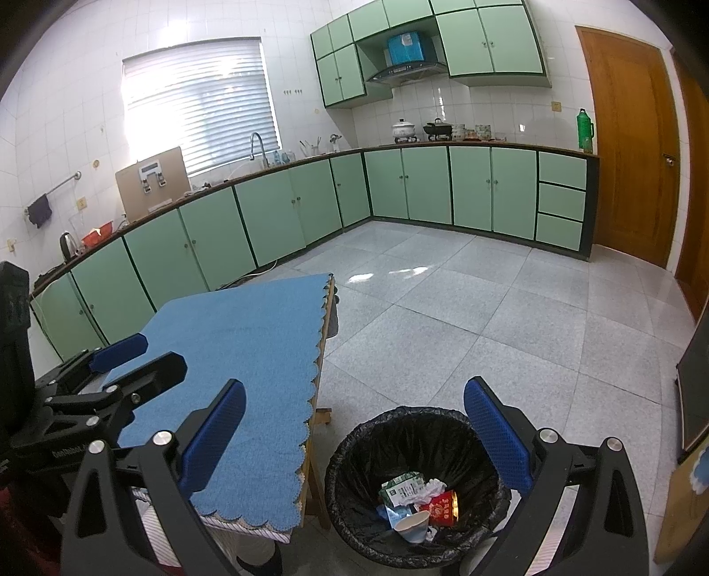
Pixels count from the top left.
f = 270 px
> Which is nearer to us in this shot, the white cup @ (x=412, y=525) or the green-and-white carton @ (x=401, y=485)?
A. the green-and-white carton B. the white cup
B
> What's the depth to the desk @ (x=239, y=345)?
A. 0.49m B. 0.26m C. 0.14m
A
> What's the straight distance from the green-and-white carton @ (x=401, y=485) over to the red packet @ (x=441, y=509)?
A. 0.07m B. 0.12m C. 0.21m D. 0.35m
B
